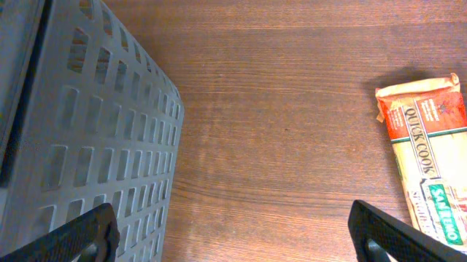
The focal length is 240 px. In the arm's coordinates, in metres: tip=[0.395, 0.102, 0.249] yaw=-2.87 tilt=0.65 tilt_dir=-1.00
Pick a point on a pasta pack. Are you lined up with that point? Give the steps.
Pasta pack: pixel (420, 105)
Where the gripper would land, going straight down: (271, 182)
Offset right in the picture ≈ 0.187 m
Offset up in the picture ≈ 0.100 m
Picture right, in the arm's axes = (cos(yaw), sin(yaw)) = (cos(-2.87), sin(-2.87)) = (-0.963, -0.268)
Picture up, in the arm's axes = (-sin(yaw), cos(yaw)) = (0.268, -0.963)
Move = offset right × picture right + offset up × picture up = 0.187 × (-0.963, -0.268) + 0.100 × (0.268, -0.963) = (-0.153, -0.146) m
Target = tip + move = (0.395, 0.102) + (-0.153, -0.146) = (0.242, -0.044) m
Length of the move = √((-0.153)² + (-0.146)²) = 0.211 m
Lined up (within 0.02 m)? 0.211 ≥ 0.02, so no
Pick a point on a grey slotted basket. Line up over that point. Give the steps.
Grey slotted basket: pixel (95, 156)
Where the gripper would land, going straight down: (271, 182)
Offset right in the picture ≈ -0.115 m
Offset up in the picture ≈ 0.026 m
Picture right, in the arm's axes = (cos(yaw), sin(yaw)) = (cos(-2.87), sin(-2.87)) = (-0.963, -0.268)
Picture up, in the arm's axes = (-sin(yaw), cos(yaw)) = (0.268, -0.963)
Move = offset right × picture right + offset up × picture up = -0.115 × (-0.963, -0.268) + 0.026 × (0.268, -0.963) = (0.118, 0.006) m
Target = tip + move = (0.395, 0.102) + (0.118, 0.006) = (0.513, 0.108) m
Length of the move = √(0.118² + 0.006²) = 0.118 m
Lined up before moving (within 0.02 m)? 0.118 ≥ 0.02, so no
